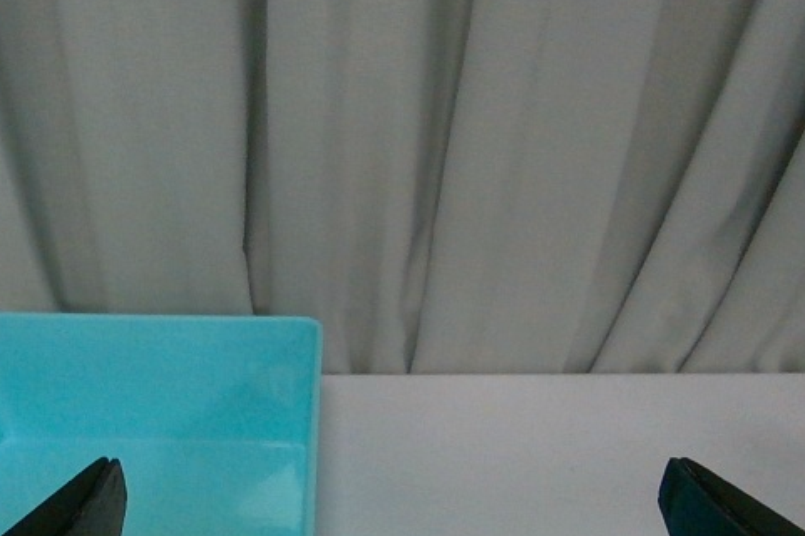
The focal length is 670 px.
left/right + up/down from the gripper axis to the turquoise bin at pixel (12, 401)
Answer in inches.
It's 8.9 inches left and 8.4 inches down.
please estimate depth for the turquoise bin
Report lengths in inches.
Somewhere near 18.4 inches.
